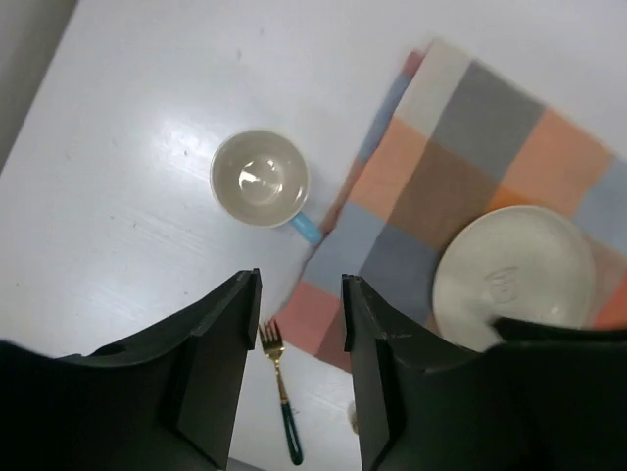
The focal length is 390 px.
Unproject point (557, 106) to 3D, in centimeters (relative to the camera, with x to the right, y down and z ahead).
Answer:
(28.3, -15.3, 44.1)

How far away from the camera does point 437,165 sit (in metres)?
0.420

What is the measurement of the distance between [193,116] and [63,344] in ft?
0.915

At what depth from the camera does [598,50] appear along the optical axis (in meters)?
0.438

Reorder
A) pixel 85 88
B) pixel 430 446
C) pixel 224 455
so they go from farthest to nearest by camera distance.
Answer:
pixel 85 88
pixel 224 455
pixel 430 446

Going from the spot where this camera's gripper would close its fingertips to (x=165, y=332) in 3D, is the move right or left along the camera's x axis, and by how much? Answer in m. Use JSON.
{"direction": "left", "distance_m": 0.028}

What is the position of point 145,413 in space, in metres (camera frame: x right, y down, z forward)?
(-0.027, 0.028, 0.061)

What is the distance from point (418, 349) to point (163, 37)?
0.410 meters

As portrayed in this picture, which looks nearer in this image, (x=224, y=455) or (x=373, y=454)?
(x=373, y=454)

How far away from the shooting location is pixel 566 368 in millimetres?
33

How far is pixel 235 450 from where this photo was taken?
45.0 centimetres

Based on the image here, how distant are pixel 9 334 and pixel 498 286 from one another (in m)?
0.544

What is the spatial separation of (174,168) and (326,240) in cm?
17.5

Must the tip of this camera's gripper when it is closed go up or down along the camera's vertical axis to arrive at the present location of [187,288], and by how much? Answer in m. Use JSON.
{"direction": "down", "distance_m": 0.037}

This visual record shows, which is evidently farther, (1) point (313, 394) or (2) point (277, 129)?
(1) point (313, 394)

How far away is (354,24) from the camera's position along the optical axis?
1.308ft

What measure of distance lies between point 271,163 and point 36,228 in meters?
0.248

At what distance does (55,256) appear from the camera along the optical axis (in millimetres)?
393

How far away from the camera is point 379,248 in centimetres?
43.0

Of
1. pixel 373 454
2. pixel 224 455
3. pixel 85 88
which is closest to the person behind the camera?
pixel 373 454

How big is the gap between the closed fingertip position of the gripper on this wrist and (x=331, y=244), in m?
0.270

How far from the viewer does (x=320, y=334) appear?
0.437 metres

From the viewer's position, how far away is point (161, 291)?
0.412m

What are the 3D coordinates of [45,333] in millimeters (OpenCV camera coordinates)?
(-283, 99, 402)

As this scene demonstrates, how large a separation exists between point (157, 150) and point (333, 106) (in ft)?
0.619

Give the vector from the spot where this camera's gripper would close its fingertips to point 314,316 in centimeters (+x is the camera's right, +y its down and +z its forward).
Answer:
(0.8, 7.0, 28.3)
